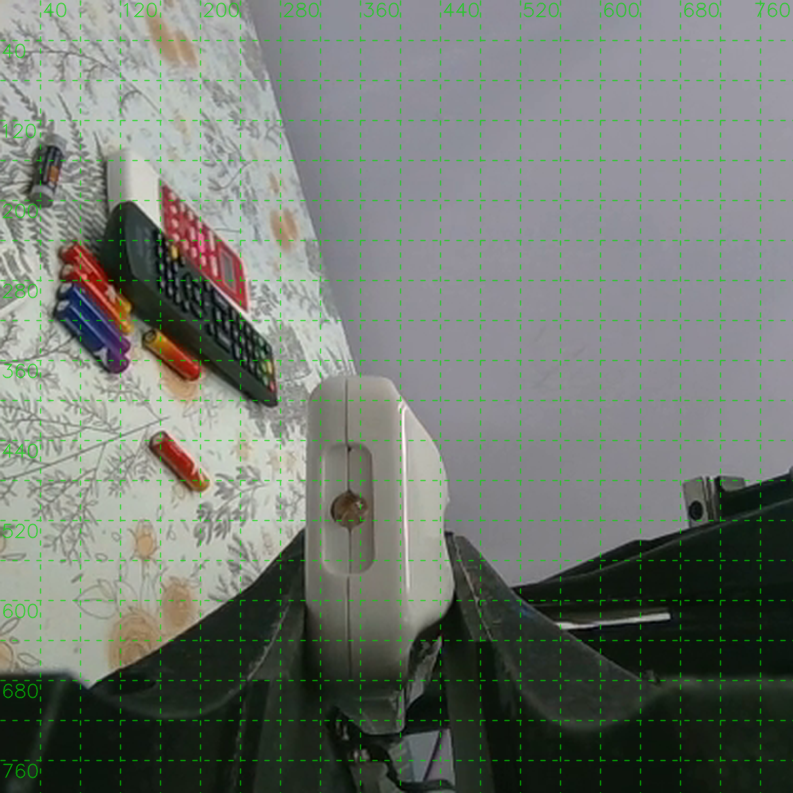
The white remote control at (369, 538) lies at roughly 10 centimeters from the camera.
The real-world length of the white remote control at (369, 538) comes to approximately 5 centimeters.
